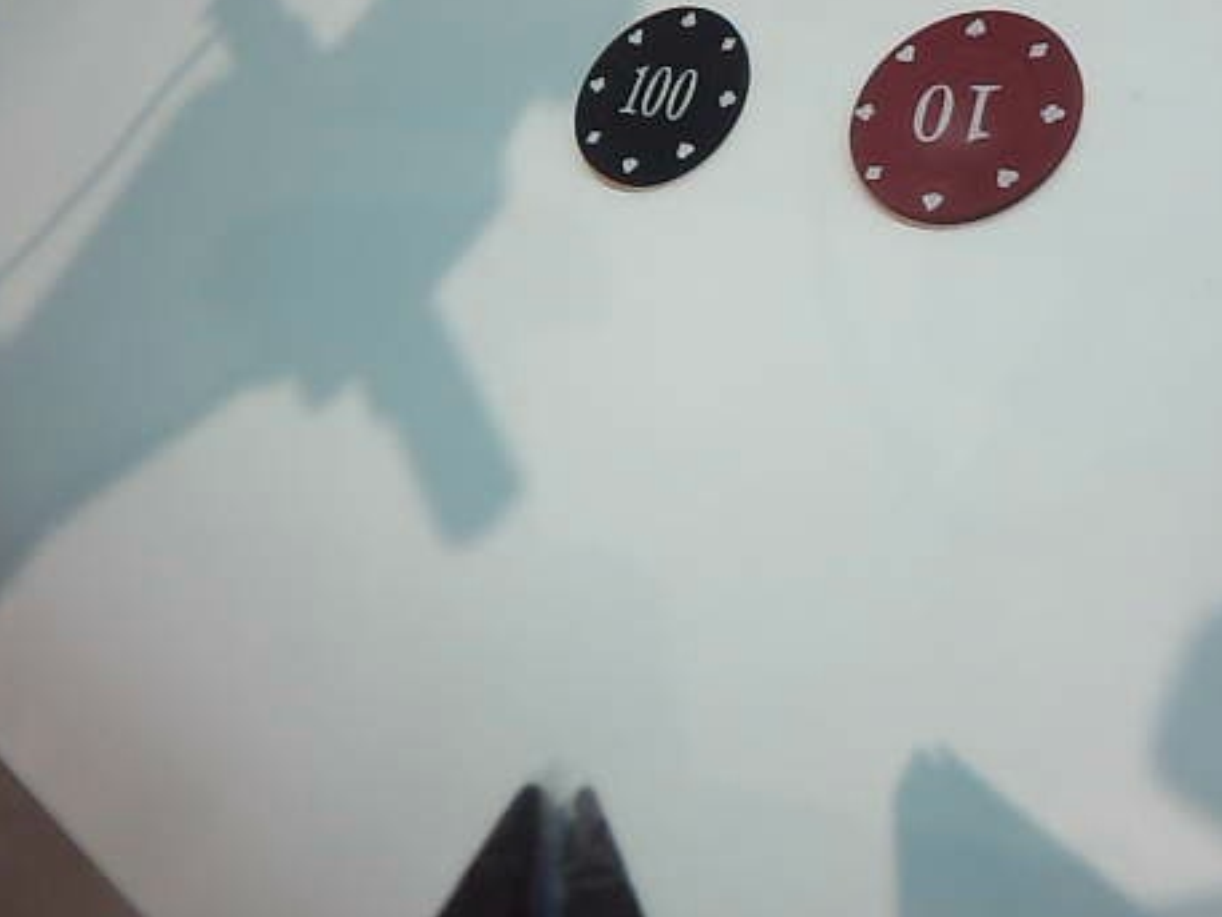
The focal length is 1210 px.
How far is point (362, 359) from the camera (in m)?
0.256
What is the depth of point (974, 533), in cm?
17.7
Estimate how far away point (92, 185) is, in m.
0.334
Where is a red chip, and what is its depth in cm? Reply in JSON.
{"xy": [966, 113], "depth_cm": 20.2}
